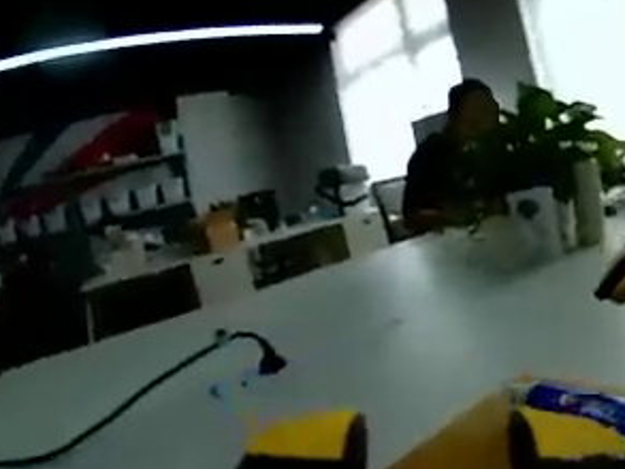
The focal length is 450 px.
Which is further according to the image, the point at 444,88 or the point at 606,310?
the point at 444,88

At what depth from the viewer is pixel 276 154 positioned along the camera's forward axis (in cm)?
603.8

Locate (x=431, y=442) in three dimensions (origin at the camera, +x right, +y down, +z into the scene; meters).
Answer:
(0.075, 0.145, 0.278)

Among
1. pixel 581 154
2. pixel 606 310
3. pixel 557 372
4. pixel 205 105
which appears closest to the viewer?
pixel 557 372

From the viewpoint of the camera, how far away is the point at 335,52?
464.2cm

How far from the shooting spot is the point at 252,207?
4107 mm

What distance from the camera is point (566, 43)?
229.4 cm

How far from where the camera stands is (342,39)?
4.52 metres

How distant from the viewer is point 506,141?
91.8cm

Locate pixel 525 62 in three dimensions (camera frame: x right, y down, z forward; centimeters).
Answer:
(138.1, -117.4, 259.5)

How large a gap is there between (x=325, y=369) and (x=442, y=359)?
0.15m

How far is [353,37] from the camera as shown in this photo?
434.1cm

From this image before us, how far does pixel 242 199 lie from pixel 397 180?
228.0 centimetres

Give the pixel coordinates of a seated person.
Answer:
(461,150)

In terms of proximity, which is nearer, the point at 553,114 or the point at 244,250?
the point at 553,114

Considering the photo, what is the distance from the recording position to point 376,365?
513mm

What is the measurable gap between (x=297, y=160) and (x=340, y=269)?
4.77 metres

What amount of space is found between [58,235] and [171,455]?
4865 mm
